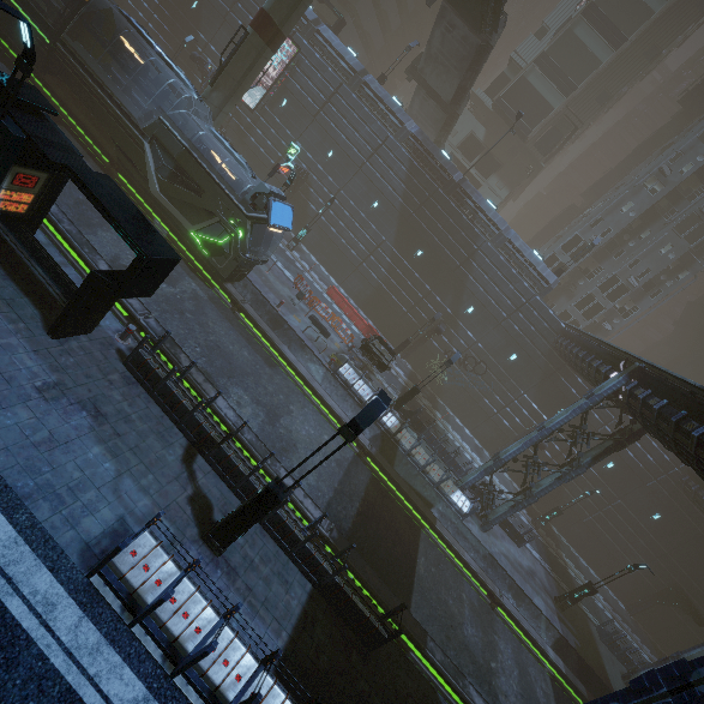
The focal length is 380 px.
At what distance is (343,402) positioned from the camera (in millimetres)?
21362

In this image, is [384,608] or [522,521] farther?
[522,521]

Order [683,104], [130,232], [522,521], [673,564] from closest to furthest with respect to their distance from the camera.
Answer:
[130,232], [522,521], [673,564], [683,104]

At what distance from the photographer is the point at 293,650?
9.37 meters

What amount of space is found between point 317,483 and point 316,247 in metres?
24.7

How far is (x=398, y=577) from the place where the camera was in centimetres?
1586

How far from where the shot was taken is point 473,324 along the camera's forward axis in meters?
33.2

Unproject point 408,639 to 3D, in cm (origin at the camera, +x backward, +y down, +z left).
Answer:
(-1360, 1001, -197)

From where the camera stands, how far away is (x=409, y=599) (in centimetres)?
1548

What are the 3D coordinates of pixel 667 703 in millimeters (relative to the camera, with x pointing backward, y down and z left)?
(-7949, 7172, -6451)

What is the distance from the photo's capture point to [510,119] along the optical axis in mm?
43581

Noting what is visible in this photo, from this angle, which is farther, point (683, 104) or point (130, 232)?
point (683, 104)

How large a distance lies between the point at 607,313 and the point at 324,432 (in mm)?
40536

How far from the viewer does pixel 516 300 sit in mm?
31717

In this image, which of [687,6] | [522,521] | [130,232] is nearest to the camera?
[130,232]

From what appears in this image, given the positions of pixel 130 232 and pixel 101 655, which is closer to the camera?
pixel 101 655

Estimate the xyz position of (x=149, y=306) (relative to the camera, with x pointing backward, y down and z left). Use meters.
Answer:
(-15.51, -1.85, 8.15)

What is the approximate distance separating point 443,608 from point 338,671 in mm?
8506

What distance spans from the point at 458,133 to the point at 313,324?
126 feet

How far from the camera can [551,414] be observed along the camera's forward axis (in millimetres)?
33040

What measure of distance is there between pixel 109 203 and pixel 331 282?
25.7m

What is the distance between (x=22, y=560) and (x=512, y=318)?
32403 millimetres

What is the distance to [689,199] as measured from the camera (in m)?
39.8
